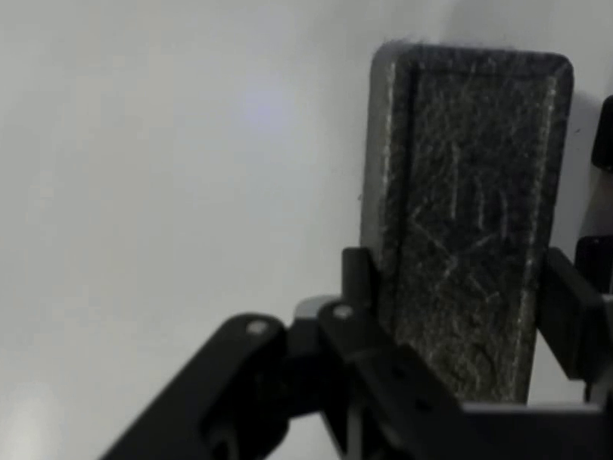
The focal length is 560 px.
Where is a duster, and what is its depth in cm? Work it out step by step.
Pixel: (476, 173)
Endpoints: (361, 215), (551, 230)
Span in the image = √((551 - 361)² + (230 - 215)²) = 191 px
Physical span ≈ 5.5 cm
Depth = focal length · physical span / span in the image = 560 · 5.5 / 191 = 16.1 cm
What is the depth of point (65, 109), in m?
0.163
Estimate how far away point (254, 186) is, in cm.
18.3
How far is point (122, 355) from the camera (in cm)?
17.8
